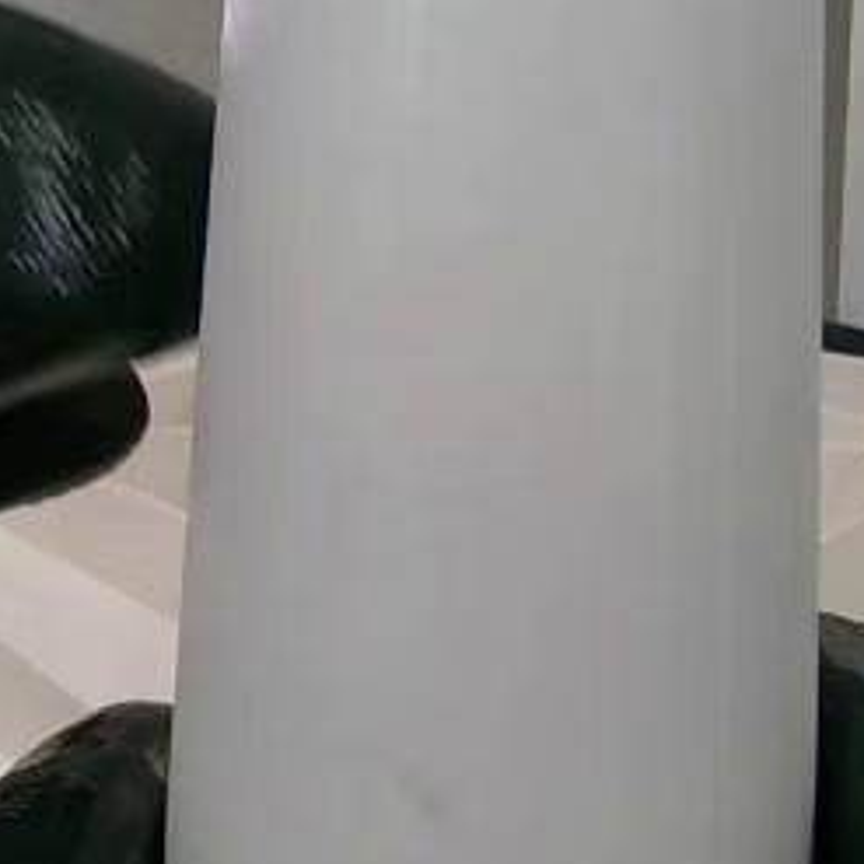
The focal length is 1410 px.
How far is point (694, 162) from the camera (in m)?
0.071
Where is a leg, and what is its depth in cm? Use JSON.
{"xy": [501, 641], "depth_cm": 6.7}
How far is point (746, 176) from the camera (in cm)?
7.2
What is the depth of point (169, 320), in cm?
7.6
